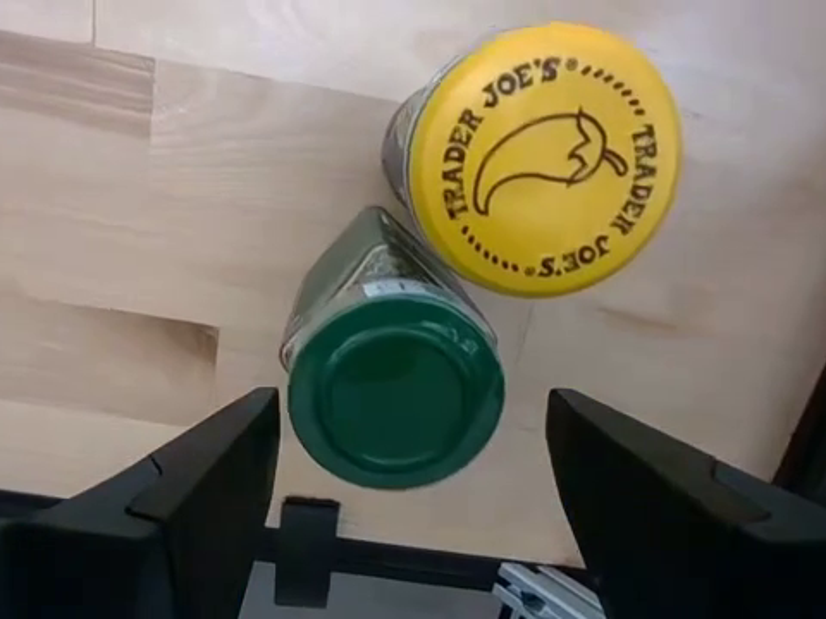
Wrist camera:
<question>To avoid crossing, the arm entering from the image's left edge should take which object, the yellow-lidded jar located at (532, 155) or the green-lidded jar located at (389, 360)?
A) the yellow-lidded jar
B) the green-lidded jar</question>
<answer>B) the green-lidded jar</answer>
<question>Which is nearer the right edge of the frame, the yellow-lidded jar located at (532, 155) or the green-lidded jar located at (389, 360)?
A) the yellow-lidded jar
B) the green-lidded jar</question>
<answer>A) the yellow-lidded jar</answer>
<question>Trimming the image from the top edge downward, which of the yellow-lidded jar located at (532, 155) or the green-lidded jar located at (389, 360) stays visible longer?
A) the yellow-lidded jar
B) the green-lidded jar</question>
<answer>B) the green-lidded jar</answer>
